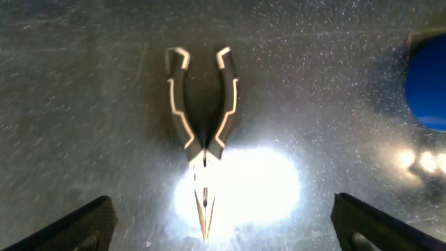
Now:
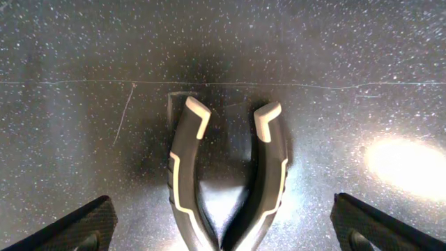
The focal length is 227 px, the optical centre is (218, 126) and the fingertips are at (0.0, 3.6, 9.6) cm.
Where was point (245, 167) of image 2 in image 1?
[215, 92]
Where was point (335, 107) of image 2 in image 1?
[267, 51]
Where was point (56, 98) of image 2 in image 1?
[102, 56]
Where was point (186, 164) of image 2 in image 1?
[177, 83]
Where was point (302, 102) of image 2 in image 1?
[246, 49]
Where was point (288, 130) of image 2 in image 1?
[238, 67]
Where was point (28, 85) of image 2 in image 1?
[88, 49]
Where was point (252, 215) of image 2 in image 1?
[220, 117]
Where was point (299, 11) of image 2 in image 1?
out of view
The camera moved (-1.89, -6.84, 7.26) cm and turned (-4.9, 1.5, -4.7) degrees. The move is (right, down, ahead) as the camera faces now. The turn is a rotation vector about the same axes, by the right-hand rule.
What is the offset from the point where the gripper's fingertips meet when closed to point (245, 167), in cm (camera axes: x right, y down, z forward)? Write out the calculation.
Same point in image 1: (215, 92)
Lens distortion: small
With the camera's turn undone = (215, 92) rotated by (4.9, -1.5, 4.7) degrees = (213, 71)
Parallax in y = 71 − 167 = -96 px
Pixels from centre = 71 − 126 = -55 px
Depth = (focal length × move down − pixels from centre × move ahead) ÷ parallax = (227 × (-6.84) − (-55) × 7.26) ÷ (-96) = (-1552.68 − (-399.3)) ÷ (-96) = -1153.38 ÷ (-96) = 12.0 cm
Right of the camera = (x − centre x) × depth ÷ focal length = (245 − 218) × 12.0 ÷ 227 = 1.4 cm
Down from the camera = (y − centre y) × depth ÷ focal length = (167 − 126) × 12.0 ÷ 227 = 2.2 cm
From the fingertips = (right, down, depth) − fingertips = (1.4, 2.2, 12.0) − (0.0, 3.6, 9.6) = (1.4, -1.4, 2.4) cm
Between the fingers? no
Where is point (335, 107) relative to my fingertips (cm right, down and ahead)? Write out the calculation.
Same point in image 1: (267, 51)
Lens distortion: small
With the camera's turn undone = (267, 51) rotated by (4.9, -1.5, 4.7) degrees = (269, 34)
Parallax in y = 34 − 107 = -73 px
Pixels from centre = 34 − 126 = -92 px
Depth = (focal length × move down − pixels from centre × move ahead) ÷ parallax = (227 × (-6.84) − (-92) × 7.26) ÷ (-73) = (-1552.68 − (-667.92)) ÷ (-73) = -884.76 ÷ (-73) = 12.1 cm
Right of the camera = (x − centre x) × depth ÷ focal length = (335 − 218) × 12.1 ÷ 227 = 6.2 cm
Down from the camera = (y − centre y) × depth ÷ focal length = (107 − 126) × 12.1 ÷ 227 = -1.0 cm
From the fingertips = (right, down, depth) − fingertips = (6.2, -1.0, 12.1) − (0.0, 3.6, 9.6) = (6.2, -4.6, 2.5) cm
Between the fingers? no
